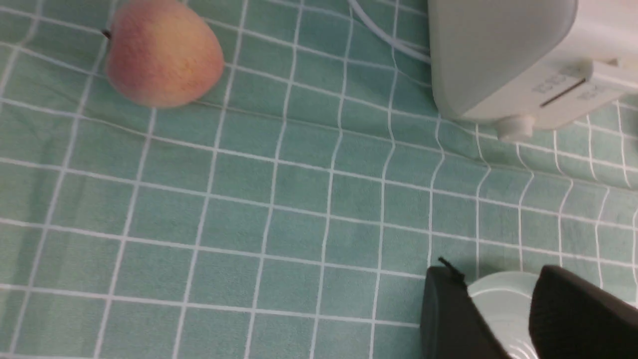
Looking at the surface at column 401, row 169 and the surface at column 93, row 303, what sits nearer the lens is the surface at column 93, row 303.
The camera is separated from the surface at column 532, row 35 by 0.30m.
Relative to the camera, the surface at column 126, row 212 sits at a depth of 0.31m.
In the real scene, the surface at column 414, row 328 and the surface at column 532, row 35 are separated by 0.24m, point to point.
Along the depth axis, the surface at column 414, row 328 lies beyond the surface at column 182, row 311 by 0.06m.
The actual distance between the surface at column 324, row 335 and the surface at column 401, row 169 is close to 0.15m.
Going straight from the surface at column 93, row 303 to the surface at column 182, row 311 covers 0.06m.
